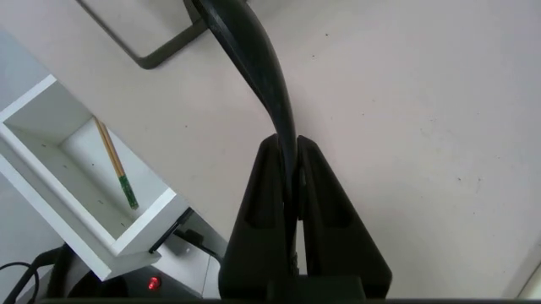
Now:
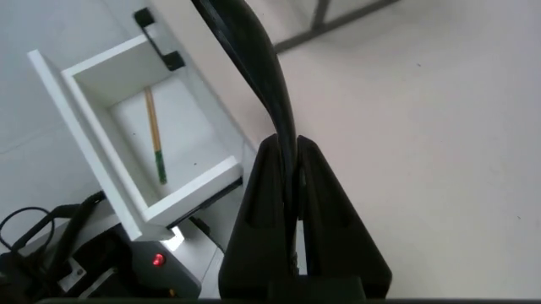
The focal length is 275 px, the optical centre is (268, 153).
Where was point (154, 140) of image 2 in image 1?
[115, 166]
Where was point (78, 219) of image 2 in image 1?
[61, 263]
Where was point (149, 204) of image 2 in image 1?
[117, 234]
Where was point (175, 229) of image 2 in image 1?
[160, 249]
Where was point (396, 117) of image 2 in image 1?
[310, 98]
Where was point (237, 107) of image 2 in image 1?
[129, 130]
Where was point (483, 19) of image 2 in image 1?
out of view
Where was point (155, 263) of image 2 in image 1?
[151, 286]
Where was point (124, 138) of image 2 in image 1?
[83, 171]
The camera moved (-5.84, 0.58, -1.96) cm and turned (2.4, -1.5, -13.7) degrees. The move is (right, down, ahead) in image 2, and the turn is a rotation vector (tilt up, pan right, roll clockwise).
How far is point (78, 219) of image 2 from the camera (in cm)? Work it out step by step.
Match in image 1: (61, 263)
Lens distortion: small
Without the rotation = (61, 263) rotated by (-2.4, 1.5, 13.7) degrees = (48, 223)
Shift in x = 48 - 78 = -30 px
Pixels from centre = 48 - 268 = -220 px
Depth = (focal length · move right - pixels from centre · move ahead) / shift = (275 · (-5.84) - (-220) · (-1.96)) / (-30) = (-1606 - 431.2) / (-30) = -2037.2 / (-30) = 67.9 cm
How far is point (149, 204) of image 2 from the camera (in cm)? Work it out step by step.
Match in image 1: (117, 234)
Lens distortion: small
Without the rotation = (117, 234) rotated by (-2.4, 1.5, 13.7) degrees = (109, 208)
Shift in x = 109 - 149 = -40 px
Pixels from centre = 109 - 268 = -159 px
Depth = (focal length · move right - pixels from centre · move ahead) / shift = (275 · (-5.84) - (-159) · (-1.96)) / (-40) = (-1606 - 311.64) / (-40) = -1917.64 / (-40) = 47.9 cm
